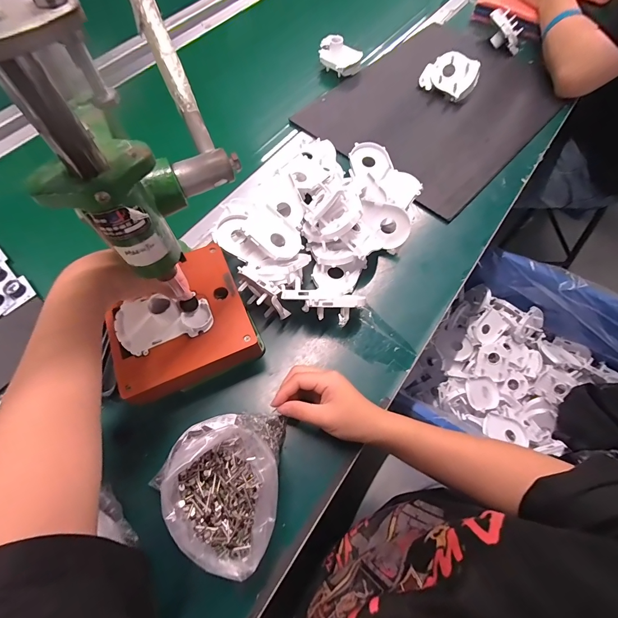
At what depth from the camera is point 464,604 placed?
0.664ft

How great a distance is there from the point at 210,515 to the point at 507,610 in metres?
0.23

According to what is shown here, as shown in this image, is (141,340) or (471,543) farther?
(141,340)

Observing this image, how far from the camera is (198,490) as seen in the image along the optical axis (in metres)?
0.29

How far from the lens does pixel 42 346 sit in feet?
0.74

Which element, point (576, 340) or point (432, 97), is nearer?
point (432, 97)

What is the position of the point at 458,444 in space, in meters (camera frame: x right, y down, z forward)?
(0.159, 0.145, 0.346)

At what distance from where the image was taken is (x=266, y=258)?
1.491ft

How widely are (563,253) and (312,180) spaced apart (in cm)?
115.3

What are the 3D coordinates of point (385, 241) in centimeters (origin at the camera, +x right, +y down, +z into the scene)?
(11.3, -9.9, 47.8)

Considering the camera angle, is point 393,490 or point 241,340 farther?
point 393,490

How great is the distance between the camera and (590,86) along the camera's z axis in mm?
600

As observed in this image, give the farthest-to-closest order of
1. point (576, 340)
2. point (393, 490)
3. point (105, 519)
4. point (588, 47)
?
1. point (576, 340)
2. point (588, 47)
3. point (393, 490)
4. point (105, 519)

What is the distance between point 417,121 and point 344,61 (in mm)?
196

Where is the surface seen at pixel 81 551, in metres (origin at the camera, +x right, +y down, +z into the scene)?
(-0.131, 0.140, 0.187)

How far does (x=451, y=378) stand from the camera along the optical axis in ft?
2.27

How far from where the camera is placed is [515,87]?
65.2 centimetres

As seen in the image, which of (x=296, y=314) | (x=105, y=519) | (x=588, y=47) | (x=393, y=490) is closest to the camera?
(x=105, y=519)

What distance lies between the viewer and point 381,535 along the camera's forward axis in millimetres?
367

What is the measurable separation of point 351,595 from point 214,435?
19.7cm

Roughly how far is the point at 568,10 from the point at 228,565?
3.385 ft

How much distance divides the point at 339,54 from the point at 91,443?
0.76m

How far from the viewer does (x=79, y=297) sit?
251 mm
